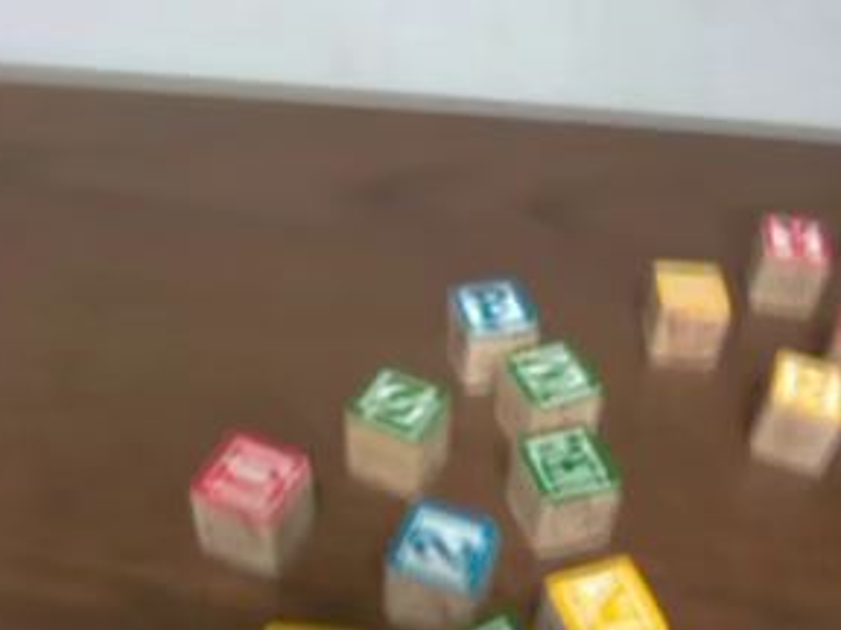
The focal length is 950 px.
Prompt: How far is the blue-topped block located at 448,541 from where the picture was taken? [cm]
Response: The blue-topped block located at 448,541 sits about 30.5 cm away.

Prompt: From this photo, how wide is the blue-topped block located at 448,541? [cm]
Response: Close to 3.3 cm.

